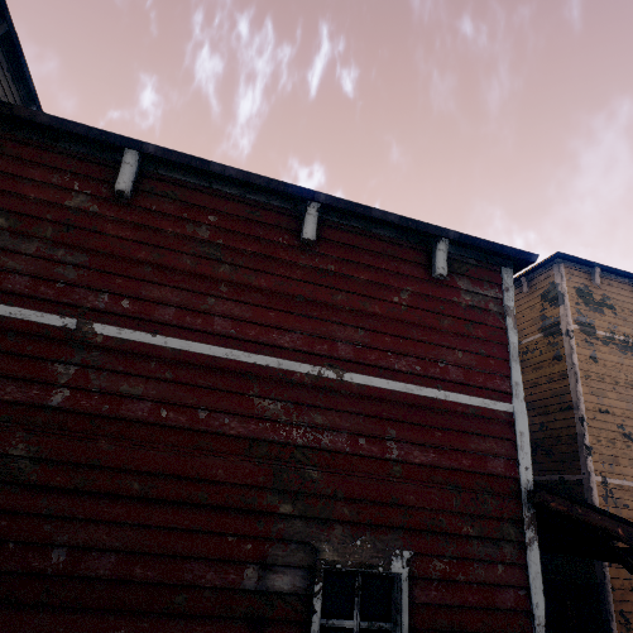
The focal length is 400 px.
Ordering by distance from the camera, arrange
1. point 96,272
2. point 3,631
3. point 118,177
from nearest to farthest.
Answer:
point 3,631 < point 96,272 < point 118,177

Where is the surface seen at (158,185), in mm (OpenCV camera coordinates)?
(-1813, -1488, 4572)

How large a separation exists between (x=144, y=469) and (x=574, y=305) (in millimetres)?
12420

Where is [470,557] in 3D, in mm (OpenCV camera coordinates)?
(1562, 2478, 4130)

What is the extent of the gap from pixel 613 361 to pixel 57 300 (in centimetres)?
1335

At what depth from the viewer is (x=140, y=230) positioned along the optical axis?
4.29 meters

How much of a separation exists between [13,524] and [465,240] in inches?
224

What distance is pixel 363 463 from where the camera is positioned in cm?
415

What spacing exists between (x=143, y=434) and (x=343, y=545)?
216cm

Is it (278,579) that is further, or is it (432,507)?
(432,507)

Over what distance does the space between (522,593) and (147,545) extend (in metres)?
3.81

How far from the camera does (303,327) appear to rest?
177 inches

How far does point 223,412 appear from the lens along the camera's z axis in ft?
12.6

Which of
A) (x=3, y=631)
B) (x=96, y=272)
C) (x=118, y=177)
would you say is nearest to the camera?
(x=3, y=631)

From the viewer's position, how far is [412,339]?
4921mm

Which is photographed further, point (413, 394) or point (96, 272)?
point (413, 394)

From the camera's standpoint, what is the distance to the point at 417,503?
4.16m

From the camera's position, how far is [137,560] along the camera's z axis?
3148mm

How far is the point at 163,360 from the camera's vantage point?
12.6 feet

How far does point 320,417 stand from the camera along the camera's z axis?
13.7 ft

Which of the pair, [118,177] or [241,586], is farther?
[118,177]

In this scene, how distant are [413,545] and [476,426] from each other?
1542 mm

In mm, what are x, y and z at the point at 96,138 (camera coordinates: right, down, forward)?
(-2369, -1902, 4280)
